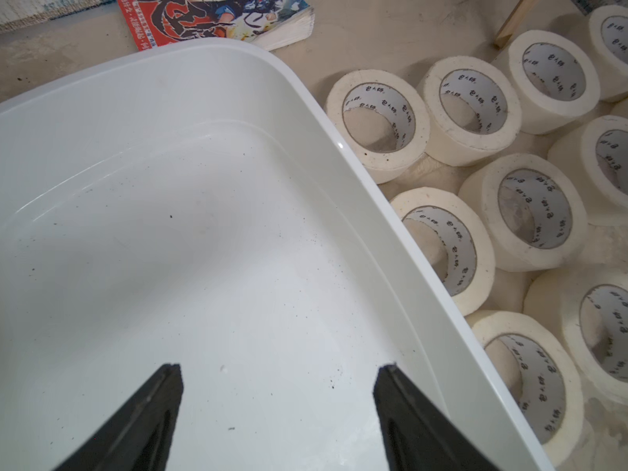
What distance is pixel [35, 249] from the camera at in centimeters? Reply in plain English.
That's 20.8 cm.

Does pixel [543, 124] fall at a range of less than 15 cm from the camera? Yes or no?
no

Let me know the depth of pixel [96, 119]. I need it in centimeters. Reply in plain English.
Roughly 19.3 cm from the viewpoint.

